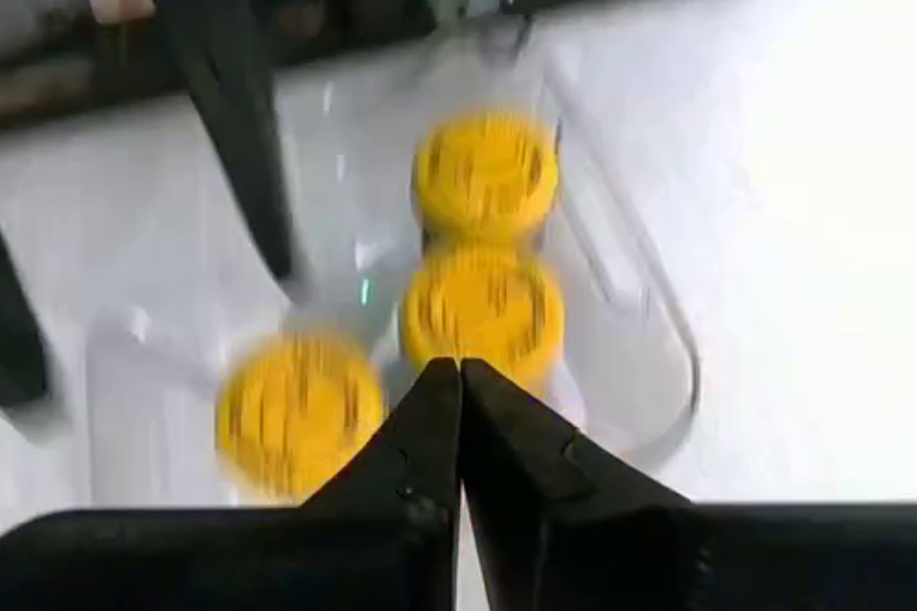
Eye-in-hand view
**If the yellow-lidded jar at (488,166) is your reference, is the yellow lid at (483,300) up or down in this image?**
Down.

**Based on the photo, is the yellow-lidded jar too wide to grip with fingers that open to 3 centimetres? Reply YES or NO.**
YES.

